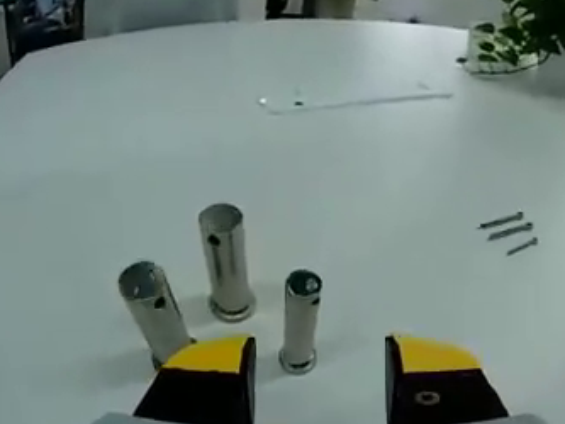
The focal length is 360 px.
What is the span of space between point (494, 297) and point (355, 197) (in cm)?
12.9

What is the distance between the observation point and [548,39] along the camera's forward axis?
0.520 metres

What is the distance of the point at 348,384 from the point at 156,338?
0.091 meters

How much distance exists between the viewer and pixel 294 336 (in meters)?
0.142

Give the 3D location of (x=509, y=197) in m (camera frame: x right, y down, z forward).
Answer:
(0.204, -0.010, 0.278)

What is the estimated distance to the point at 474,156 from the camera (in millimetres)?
335

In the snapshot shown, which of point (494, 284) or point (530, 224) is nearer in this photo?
point (494, 284)

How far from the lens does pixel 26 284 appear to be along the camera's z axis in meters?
0.189

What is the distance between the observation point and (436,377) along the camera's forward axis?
3.26 inches

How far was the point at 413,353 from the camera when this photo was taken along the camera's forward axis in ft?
0.313

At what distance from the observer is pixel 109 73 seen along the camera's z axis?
1.639 ft

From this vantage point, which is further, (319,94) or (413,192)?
(319,94)

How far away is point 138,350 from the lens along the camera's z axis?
0.167 meters

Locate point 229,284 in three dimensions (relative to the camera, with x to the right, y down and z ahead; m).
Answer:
(-0.025, 0.035, 0.170)

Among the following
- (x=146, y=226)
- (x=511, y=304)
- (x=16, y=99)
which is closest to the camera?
(x=511, y=304)

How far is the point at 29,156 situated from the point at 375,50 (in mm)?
642

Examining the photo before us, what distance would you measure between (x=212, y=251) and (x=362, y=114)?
302mm

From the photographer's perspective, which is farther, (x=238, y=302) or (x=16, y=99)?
(x=16, y=99)

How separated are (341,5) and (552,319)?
3245 millimetres

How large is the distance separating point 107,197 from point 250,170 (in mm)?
120

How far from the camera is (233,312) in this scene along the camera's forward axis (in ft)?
0.607

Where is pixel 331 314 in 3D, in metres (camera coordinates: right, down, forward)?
(0.026, 0.057, 0.191)

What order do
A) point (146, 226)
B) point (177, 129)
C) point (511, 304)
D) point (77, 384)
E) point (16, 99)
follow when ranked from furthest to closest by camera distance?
point (16, 99) → point (177, 129) → point (146, 226) → point (511, 304) → point (77, 384)
